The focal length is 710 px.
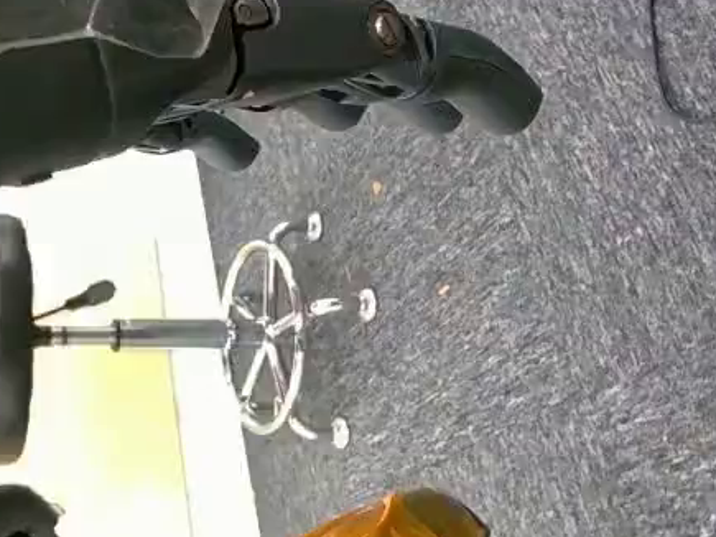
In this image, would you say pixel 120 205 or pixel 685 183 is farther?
pixel 120 205

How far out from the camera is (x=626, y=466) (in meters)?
0.552

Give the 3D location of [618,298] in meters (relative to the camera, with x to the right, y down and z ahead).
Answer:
(0.205, 0.024, 0.560)

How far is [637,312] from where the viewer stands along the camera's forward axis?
1.791 ft

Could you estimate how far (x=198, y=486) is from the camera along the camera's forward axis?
101.8cm

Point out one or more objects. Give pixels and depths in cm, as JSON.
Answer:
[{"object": "stool", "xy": [129, 333], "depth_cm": 84.1}]

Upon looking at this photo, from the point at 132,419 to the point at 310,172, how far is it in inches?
18.04

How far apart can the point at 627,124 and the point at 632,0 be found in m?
0.096

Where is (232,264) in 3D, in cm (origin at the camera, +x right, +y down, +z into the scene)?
(-19.3, -0.6, 108.6)

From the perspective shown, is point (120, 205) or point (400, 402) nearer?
point (400, 402)

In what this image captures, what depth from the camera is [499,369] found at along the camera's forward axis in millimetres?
659

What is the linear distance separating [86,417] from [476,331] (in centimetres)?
62.1

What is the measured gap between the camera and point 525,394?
0.632 meters

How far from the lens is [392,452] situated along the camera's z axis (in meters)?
0.777

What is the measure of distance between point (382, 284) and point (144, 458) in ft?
1.605

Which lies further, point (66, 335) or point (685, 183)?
point (66, 335)

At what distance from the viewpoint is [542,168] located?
24.60 inches

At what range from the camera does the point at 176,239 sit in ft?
3.737
